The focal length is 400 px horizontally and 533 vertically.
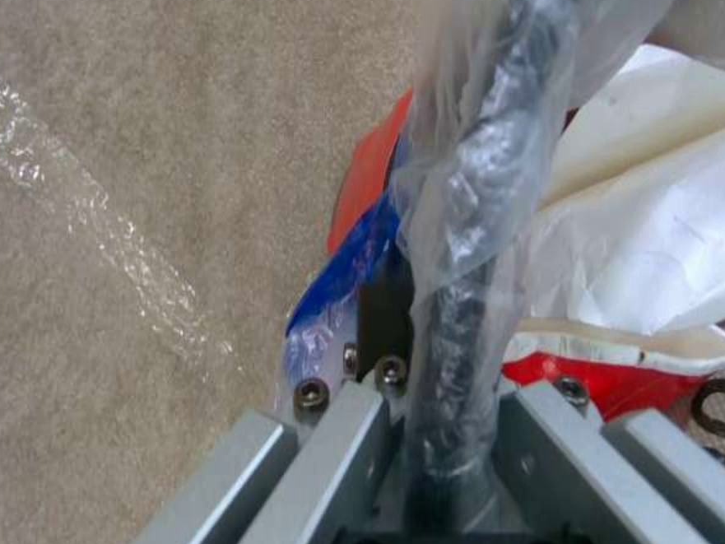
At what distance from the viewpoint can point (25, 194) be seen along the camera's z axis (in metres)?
0.354

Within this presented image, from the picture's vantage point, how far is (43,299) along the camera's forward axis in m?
0.353

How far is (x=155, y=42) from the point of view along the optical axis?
389 mm

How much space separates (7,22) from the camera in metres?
0.359

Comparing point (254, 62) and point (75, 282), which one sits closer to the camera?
point (75, 282)

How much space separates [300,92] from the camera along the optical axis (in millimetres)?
425

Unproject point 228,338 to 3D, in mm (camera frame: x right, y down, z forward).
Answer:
(-129, 48, 391)

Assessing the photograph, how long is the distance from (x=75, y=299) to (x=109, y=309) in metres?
0.027

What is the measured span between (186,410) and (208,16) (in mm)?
292

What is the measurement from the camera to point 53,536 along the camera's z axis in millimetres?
345

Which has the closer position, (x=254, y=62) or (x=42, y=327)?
(x=42, y=327)

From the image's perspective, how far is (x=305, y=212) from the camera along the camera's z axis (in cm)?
41.9

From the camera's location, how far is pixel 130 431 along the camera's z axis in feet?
1.196

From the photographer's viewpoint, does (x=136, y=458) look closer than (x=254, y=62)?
Yes

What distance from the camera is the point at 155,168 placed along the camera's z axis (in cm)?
38.3

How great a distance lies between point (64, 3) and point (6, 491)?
0.325 m

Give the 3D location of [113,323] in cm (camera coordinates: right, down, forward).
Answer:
(-22.5, 3.4, 36.6)

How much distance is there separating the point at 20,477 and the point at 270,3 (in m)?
0.399

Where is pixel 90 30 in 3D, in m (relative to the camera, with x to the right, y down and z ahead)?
(-0.253, -0.169, 0.376)

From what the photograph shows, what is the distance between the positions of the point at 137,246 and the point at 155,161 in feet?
0.205

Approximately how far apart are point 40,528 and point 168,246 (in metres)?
0.205
